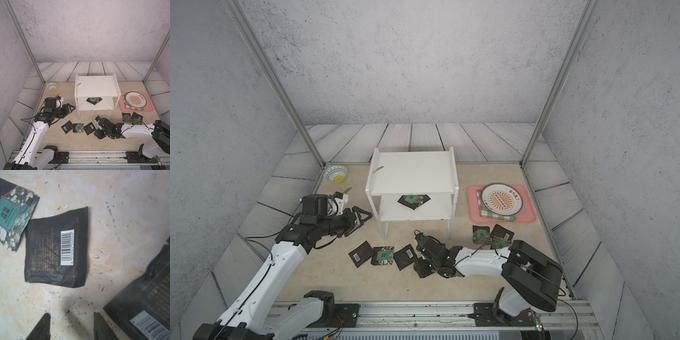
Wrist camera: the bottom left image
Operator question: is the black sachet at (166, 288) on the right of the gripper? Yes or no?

yes

